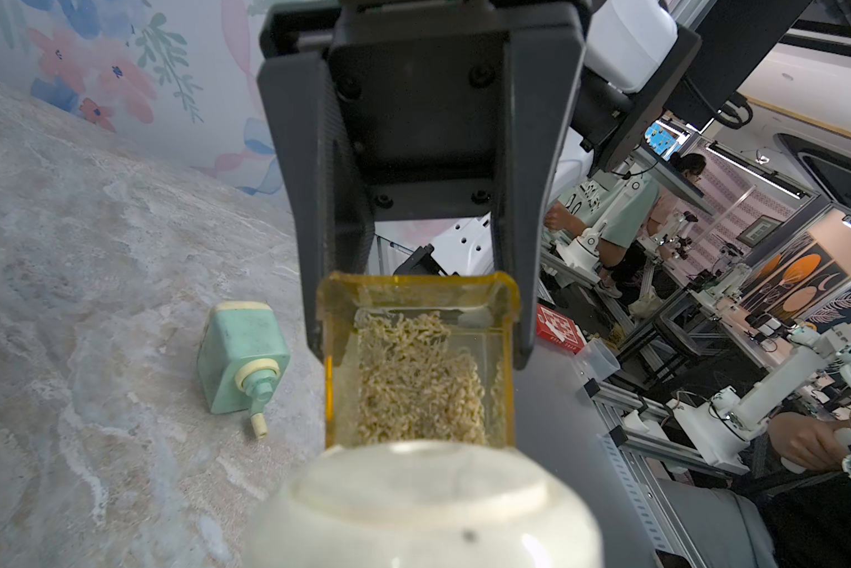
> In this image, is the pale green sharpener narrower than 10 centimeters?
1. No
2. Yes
2
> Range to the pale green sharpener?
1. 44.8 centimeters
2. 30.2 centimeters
2
